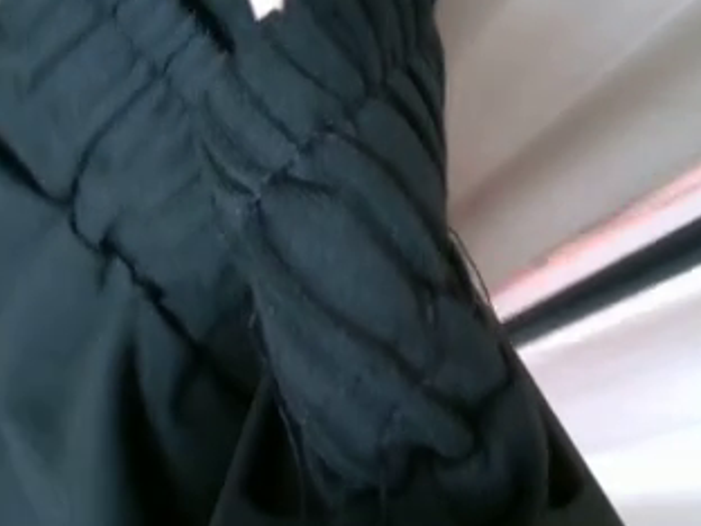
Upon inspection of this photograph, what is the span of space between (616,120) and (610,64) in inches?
1.90

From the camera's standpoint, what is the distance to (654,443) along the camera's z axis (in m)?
0.776

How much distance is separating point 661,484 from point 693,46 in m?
0.476

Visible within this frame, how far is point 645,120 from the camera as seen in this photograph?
0.621 m

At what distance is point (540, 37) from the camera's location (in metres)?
0.664

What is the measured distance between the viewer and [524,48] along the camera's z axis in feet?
2.244

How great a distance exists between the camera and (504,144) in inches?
29.91

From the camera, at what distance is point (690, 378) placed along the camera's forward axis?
0.706 m

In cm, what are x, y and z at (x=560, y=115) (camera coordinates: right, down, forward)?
(19.6, -13.7, 69.1)

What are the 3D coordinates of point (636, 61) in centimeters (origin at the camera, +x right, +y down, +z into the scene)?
(23.5, -16.5, 61.0)

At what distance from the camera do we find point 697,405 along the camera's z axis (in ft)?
2.328

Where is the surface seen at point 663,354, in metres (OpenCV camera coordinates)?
(0.313, 0.092, 0.725)

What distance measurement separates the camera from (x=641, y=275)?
1.213 ft

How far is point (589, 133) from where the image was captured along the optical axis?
67.1 centimetres
